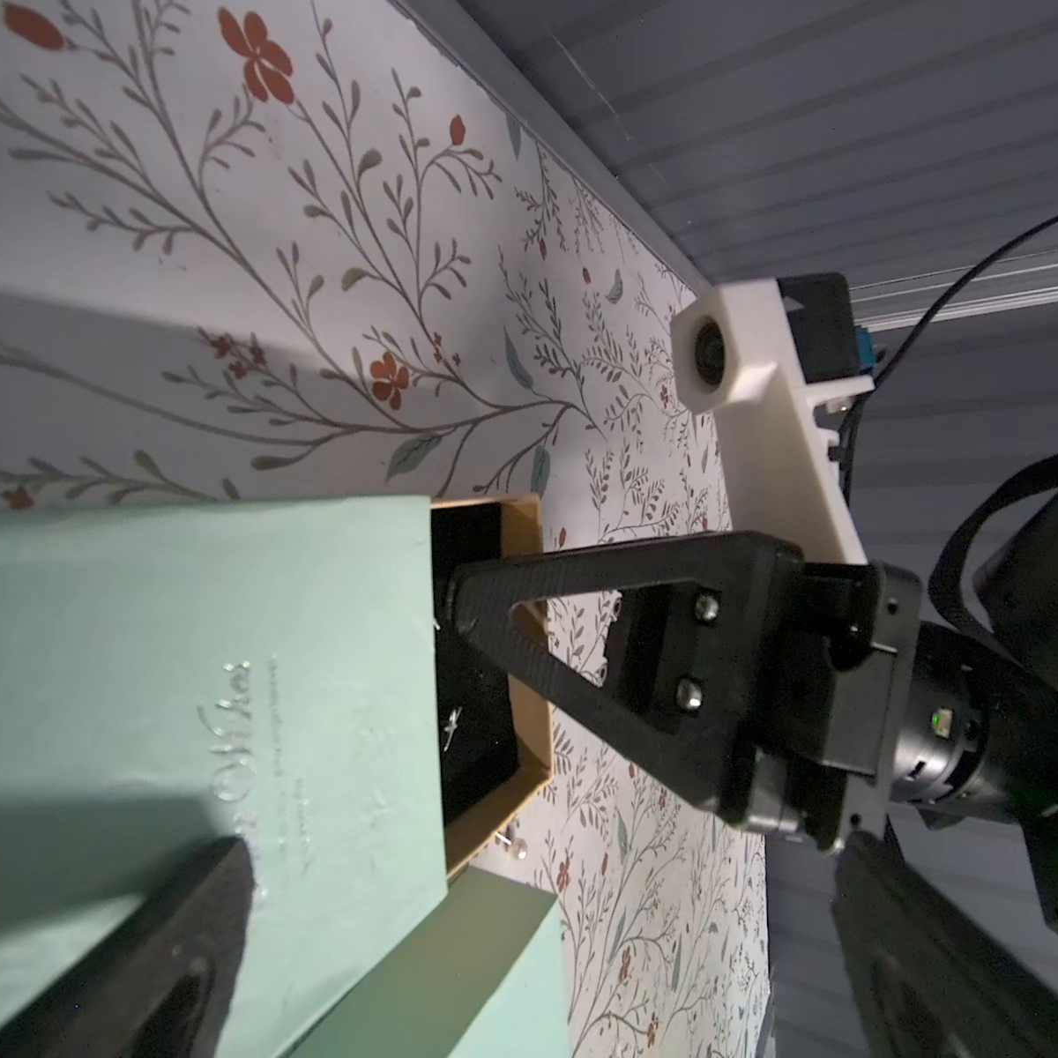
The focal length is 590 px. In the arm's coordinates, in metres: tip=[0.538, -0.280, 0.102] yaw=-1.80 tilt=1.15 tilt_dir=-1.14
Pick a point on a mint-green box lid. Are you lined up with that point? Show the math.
Mint-green box lid: pixel (89, 689)
Spot straight below the gripper: (344, 817)
Error right in the image ~ -0.047 m
Error up in the image ~ 0.028 m
Image right, in the arm's axes = (cos(yaw), sin(yaw)) = (cos(-1.80), sin(-1.80)) = (-0.227, -0.974)
Image up, in the arm's axes = (-sin(yaw), cos(yaw)) = (0.974, -0.227)
Move = error right * image right + error up * image up = -0.047 * (-0.227, -0.974) + 0.028 * (0.974, -0.227) = (0.038, 0.039) m
Goal = tip + move = (0.538, -0.280) + (0.038, 0.039) = (0.576, -0.241) m
Length of the move = sqrt(0.038**2 + 0.039**2) = 0.054 m
Lined up (within 0.02 m)? 0.054 >= 0.02, so no
